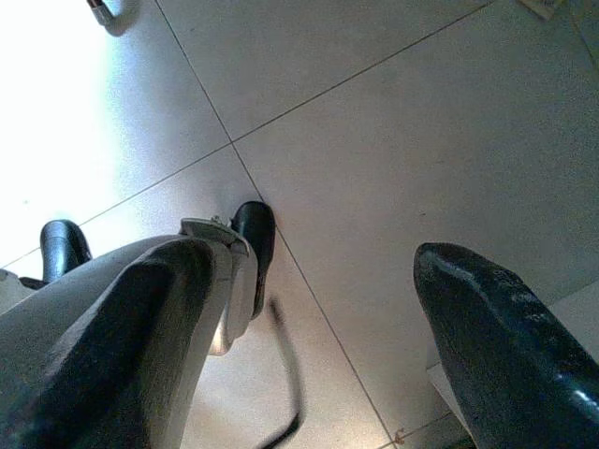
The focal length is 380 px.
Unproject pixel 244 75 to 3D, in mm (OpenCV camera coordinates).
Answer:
(-88, -237, 616)

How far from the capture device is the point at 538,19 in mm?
618

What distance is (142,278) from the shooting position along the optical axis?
2.86 inches

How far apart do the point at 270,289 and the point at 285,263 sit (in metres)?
0.052

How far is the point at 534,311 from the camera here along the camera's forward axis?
0.207 feet

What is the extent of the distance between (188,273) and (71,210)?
0.660m

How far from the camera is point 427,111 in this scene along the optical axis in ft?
2.053

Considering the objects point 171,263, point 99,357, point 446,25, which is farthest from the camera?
point 446,25

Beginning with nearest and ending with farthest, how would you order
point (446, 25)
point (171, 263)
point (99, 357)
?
point (99, 357) → point (171, 263) → point (446, 25)

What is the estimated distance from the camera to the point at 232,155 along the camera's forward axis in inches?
24.75

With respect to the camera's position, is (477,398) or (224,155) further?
(224,155)

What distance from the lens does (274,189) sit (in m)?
0.634

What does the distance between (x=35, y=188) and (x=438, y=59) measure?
0.707 meters

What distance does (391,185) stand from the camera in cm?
63.7

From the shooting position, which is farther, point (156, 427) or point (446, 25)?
point (446, 25)

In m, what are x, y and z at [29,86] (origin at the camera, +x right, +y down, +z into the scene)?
(-0.443, -0.222, 0.624)

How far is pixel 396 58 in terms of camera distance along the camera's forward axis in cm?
61.6

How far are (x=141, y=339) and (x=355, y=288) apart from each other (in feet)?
2.019

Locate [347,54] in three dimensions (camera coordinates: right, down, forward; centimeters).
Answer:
(8.0, -27.0, 61.4)

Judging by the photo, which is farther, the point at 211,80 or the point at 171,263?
the point at 211,80

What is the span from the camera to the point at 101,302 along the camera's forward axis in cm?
6.8

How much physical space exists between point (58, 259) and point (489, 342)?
68.8 cm

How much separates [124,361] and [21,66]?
29.78 inches
